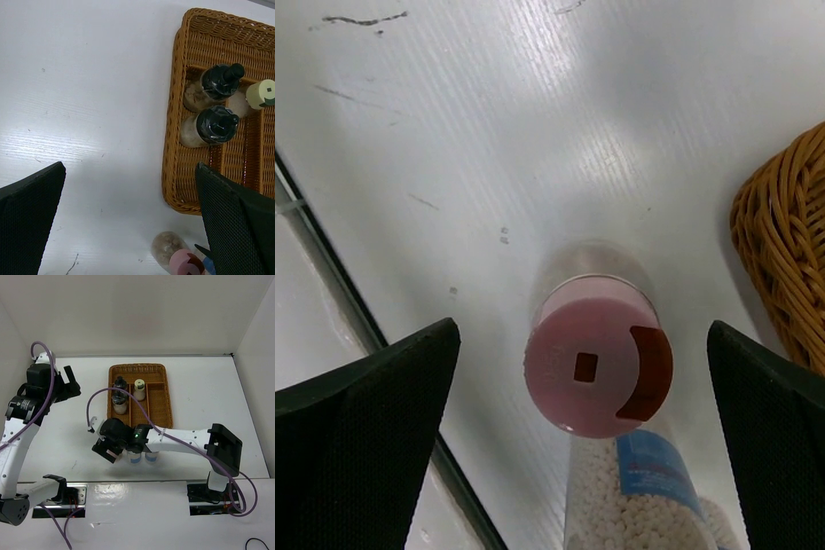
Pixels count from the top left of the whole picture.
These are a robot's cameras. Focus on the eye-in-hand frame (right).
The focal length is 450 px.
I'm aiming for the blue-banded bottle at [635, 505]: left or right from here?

Right.

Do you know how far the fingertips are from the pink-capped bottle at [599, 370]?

0.7 inches.

